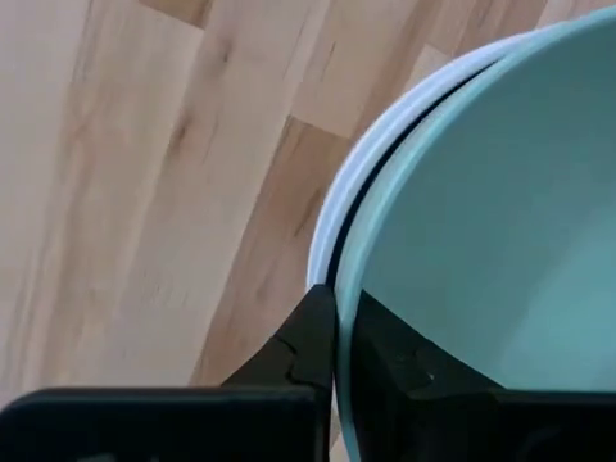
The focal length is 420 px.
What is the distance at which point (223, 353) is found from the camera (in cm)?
20.7

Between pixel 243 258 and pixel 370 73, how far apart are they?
10.0 centimetres

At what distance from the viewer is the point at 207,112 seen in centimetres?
17.6

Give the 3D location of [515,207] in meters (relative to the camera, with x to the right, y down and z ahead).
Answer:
(0.060, -0.007, 0.119)

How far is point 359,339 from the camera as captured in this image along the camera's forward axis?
0.263 feet

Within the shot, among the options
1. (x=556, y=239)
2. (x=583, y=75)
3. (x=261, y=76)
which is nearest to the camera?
(x=583, y=75)

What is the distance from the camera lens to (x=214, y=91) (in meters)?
0.17

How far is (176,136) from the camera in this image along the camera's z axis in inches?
6.98

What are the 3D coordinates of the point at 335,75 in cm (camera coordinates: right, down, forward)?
(1.2, -6.7, 17.8)

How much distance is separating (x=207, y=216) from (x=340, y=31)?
3.86 inches

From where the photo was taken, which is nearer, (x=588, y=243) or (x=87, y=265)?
(x=588, y=243)

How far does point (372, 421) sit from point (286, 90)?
0.14m

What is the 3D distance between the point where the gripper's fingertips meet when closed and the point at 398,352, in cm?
3.9

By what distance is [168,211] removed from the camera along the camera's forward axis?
185 millimetres

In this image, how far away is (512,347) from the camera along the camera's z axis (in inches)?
5.32

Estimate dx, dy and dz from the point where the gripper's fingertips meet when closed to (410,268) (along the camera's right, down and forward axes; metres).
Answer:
(0.019, -0.010, 0.005)

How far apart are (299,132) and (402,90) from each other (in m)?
0.05

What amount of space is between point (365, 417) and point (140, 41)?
0.16m

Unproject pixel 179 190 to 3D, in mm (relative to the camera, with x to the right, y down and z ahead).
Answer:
(-57, -18, 183)

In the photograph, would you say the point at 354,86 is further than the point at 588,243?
Yes

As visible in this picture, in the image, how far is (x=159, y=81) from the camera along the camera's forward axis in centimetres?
17.1

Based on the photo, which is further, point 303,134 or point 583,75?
point 303,134

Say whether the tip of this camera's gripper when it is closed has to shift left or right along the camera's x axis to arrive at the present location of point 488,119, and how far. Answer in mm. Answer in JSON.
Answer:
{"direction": "right", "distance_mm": 35}

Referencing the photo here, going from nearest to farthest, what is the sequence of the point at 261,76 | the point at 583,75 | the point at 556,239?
the point at 583,75
the point at 556,239
the point at 261,76

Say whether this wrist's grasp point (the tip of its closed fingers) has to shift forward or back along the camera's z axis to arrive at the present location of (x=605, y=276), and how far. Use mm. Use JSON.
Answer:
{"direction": "forward", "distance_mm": 22}

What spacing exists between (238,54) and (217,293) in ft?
0.35

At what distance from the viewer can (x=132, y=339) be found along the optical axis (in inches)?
7.83
